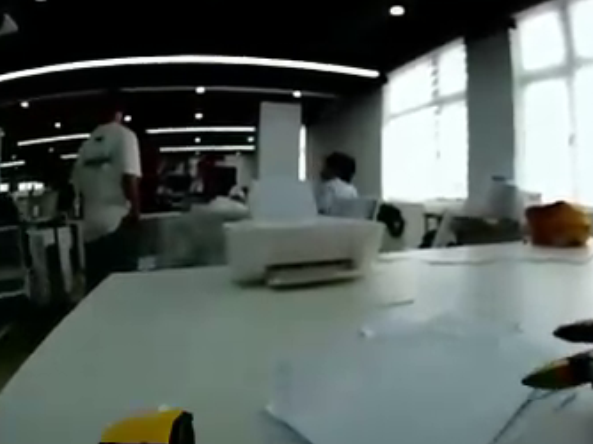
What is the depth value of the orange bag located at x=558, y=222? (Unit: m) It's 1.377 metres away.
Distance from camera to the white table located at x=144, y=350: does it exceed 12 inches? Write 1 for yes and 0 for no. 1
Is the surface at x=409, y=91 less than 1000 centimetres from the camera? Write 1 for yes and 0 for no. 1
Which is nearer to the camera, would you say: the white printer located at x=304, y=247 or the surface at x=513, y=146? That would be the white printer located at x=304, y=247.
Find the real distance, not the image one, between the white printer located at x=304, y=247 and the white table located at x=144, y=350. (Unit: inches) 22.0 inches
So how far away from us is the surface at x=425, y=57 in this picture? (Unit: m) The depth is 3.920 metres.
